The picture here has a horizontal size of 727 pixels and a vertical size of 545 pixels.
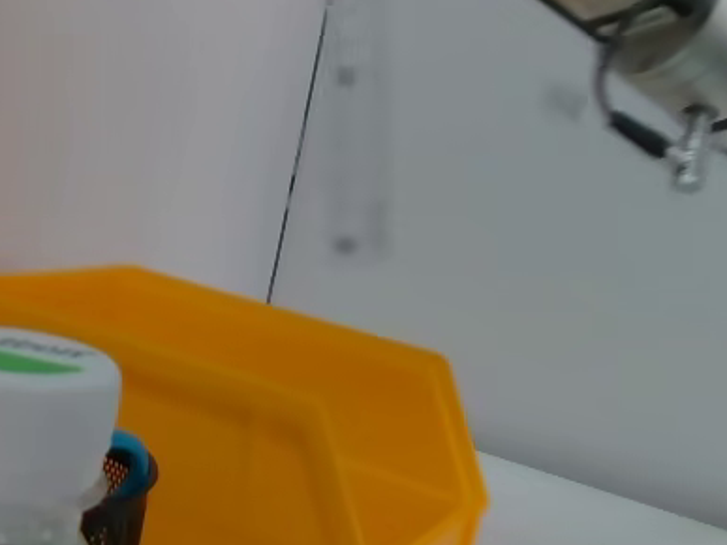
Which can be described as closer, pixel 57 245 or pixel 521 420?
pixel 57 245

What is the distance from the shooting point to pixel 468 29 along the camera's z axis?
0.848 m

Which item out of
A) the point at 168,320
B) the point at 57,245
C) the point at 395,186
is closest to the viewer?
the point at 168,320

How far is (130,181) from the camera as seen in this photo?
69.9 cm

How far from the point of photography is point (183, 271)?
78.3 centimetres

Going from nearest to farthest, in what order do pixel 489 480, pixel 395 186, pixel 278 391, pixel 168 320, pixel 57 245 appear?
pixel 278 391
pixel 168 320
pixel 57 245
pixel 489 480
pixel 395 186

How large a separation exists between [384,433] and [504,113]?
1.233 feet

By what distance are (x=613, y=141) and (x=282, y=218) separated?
263 millimetres

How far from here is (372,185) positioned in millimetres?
883

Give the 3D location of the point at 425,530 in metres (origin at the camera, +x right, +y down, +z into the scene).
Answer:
(0.025, 0.106, 0.472)

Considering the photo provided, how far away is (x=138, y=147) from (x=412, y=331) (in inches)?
11.03

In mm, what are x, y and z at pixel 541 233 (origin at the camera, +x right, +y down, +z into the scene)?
(131, -28, 840)

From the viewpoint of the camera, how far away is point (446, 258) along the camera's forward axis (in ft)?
2.841

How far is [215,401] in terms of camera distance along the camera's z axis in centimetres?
42.1

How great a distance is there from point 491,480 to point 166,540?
1.238 ft

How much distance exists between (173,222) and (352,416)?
268mm

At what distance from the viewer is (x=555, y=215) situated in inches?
32.89

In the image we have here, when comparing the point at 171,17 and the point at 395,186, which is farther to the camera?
the point at 395,186

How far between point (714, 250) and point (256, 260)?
0.338 m

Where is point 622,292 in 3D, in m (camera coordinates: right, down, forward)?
(0.186, 0.014, 0.822)

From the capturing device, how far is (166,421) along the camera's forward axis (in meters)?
0.431

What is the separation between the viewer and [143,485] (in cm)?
33.8

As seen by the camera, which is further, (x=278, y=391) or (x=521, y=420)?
(x=521, y=420)
